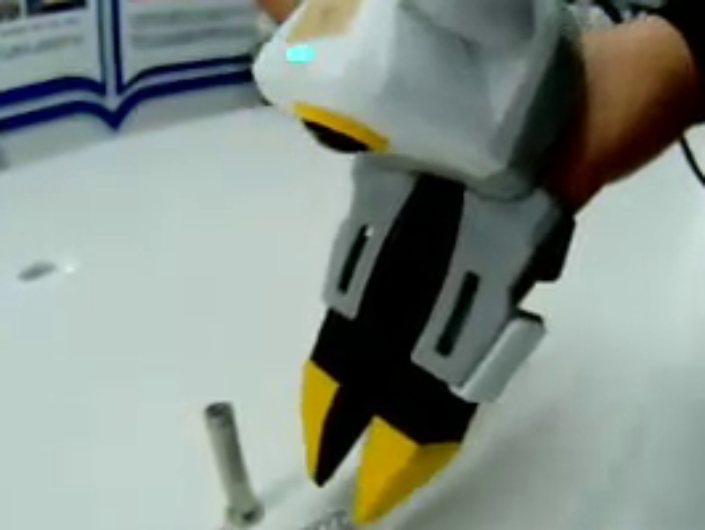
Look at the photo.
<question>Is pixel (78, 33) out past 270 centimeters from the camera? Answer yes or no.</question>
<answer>No.</answer>
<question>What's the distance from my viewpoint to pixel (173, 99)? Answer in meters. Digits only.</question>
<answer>2.410</answer>
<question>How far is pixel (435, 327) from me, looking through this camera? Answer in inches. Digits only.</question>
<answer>6.7</answer>
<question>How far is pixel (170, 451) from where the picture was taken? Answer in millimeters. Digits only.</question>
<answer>257</answer>
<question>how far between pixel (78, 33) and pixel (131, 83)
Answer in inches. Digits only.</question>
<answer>13.8</answer>
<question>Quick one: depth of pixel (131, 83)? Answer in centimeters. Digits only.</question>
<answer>222.3</answer>
